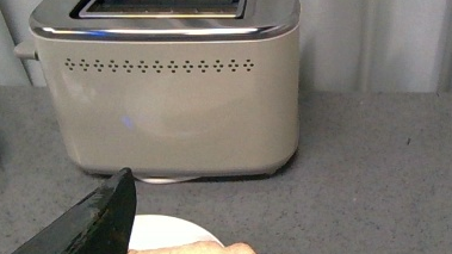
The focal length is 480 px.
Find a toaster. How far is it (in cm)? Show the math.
Position in the image: (171, 68)
Edges: (45, 75), (297, 75)
Span in pixels = 297 - 45 = 252 px
Actual span ≈ 23.6 cm
Distance = focal length · actual span / span in pixels = 480 · 23.6 / 252 = 45.0 cm
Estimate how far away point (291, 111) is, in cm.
48.3
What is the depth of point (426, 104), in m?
0.639
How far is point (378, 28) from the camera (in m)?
0.667
